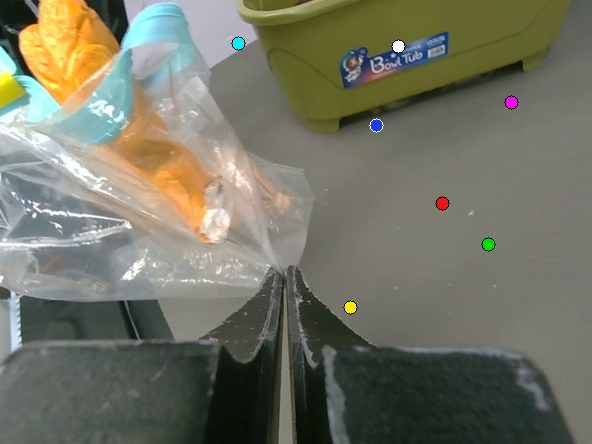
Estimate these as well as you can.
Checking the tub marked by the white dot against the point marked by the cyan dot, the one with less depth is the tub marked by the white dot.
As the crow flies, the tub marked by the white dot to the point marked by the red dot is seventeen centimetres.
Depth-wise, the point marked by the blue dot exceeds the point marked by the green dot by fourteen centimetres.
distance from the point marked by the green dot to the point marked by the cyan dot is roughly sixty-seven centimetres
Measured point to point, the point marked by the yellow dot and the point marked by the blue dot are twenty-five centimetres apart.
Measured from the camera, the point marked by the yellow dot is thirty-three centimetres away.
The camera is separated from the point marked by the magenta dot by forty-two centimetres.
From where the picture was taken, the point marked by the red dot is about thirty-six centimetres away.
